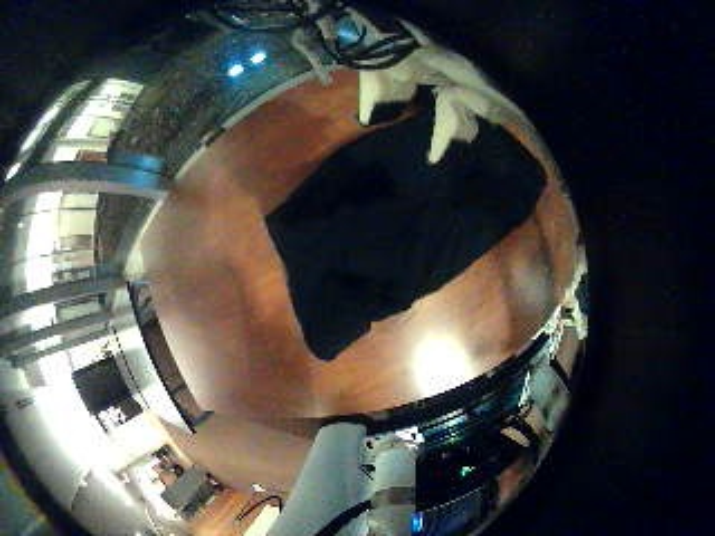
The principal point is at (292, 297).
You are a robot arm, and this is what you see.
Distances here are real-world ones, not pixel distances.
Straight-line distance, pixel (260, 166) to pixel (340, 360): 33.9 centimetres.
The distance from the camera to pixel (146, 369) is 64.9 centimetres.
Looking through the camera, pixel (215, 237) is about 29.0 centimetres away.
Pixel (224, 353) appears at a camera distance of 33.3 centimetres.
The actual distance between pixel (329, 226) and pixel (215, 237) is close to 21.5 centimetres.
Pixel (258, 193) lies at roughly 24.2 centimetres from the camera.
